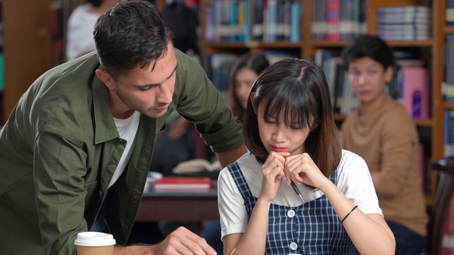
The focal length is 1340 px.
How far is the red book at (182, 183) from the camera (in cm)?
429.0
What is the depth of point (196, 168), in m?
4.881
